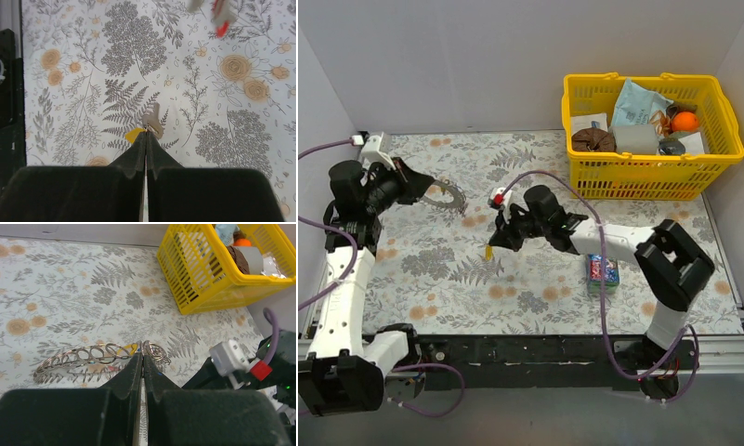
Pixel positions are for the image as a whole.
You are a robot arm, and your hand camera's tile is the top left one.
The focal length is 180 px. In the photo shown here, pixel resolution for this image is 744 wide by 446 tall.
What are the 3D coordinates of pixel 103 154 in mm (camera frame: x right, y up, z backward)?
(-63, -59, -256)

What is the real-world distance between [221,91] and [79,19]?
0.915 ft

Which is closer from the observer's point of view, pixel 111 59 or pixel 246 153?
pixel 246 153

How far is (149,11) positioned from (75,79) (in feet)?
0.55

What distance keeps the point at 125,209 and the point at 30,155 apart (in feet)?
0.96

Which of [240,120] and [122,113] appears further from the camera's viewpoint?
[122,113]

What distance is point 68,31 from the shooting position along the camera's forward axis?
327 millimetres

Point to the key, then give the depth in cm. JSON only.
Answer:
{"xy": [152, 118], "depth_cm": 25.5}

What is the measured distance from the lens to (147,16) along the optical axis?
30.0cm

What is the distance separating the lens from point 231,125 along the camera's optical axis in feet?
0.76

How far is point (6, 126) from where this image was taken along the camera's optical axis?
306 mm

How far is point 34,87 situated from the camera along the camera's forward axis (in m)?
0.31

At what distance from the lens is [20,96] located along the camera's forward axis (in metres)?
0.31

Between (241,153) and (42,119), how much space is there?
29.5cm

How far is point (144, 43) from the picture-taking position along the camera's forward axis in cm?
28.7

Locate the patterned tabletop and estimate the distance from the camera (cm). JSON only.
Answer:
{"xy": [70, 92], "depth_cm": 29.3}

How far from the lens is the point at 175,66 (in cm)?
26.7

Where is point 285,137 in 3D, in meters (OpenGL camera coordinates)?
(0.165, -0.029, -0.215)

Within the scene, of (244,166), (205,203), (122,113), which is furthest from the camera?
(122,113)
